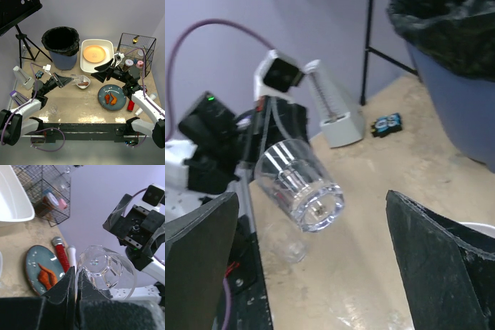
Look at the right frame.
Prompt: Along the gripper's pointing direction, would the tumbler at (297, 183) lie beyond a 3 centimeters advance? Answer yes or no.
Response: Yes

Prompt: State whether the tumbler at (297, 183) appears left or right of the gripper.
Response: Left

